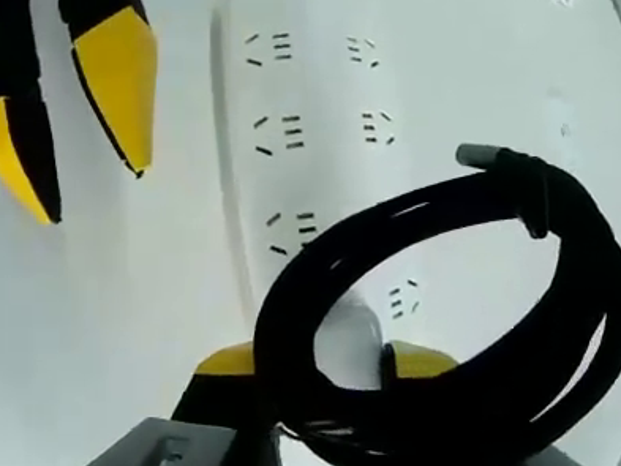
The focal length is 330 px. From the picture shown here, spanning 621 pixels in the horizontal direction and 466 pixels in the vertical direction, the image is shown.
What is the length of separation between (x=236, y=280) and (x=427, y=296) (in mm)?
119

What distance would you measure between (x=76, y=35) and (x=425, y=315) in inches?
8.82

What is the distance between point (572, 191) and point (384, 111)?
11.2cm

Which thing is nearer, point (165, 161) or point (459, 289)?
point (165, 161)

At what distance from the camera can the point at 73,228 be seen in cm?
13.6

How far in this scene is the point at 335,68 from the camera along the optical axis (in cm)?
15.2

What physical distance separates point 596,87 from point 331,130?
1.529 ft

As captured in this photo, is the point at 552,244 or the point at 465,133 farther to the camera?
the point at 552,244

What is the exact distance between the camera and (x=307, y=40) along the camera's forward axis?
0.147 m

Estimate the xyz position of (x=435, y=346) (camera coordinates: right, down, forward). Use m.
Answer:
(0.082, 0.079, 0.205)

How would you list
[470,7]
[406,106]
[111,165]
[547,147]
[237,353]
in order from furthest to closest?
[547,147]
[470,7]
[406,106]
[111,165]
[237,353]

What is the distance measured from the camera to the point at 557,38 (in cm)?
27.8

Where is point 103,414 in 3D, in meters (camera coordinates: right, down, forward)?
(-0.115, 0.103, 0.138)

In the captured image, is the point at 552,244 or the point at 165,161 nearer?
the point at 165,161

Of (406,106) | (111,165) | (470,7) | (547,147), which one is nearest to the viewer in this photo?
(111,165)

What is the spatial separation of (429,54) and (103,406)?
12.13 inches

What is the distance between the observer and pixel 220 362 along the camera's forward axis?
92 millimetres

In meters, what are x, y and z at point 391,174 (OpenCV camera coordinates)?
(0.041, -0.030, 0.166)

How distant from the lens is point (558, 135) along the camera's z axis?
0.859ft

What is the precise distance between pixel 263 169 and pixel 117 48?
87mm

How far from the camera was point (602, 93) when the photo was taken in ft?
1.062

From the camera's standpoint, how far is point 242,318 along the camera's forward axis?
0.165 m

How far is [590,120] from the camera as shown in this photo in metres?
0.296
